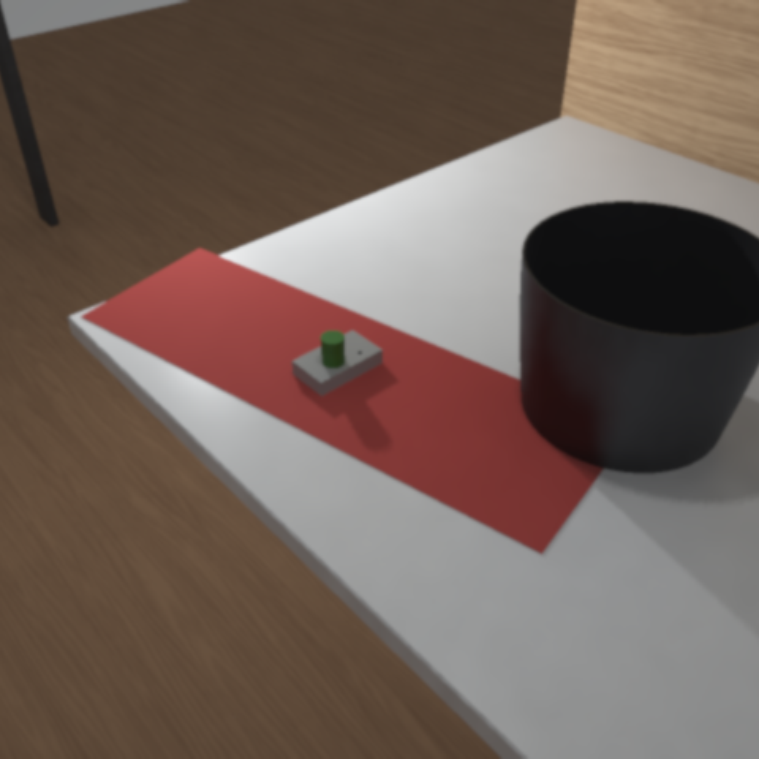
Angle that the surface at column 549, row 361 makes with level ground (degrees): 85
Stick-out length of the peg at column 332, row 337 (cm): 3.3
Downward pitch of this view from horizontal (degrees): 39
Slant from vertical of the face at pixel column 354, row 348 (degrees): 90
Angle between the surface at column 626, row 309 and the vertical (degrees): 7
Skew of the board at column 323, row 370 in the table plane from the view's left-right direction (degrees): 42
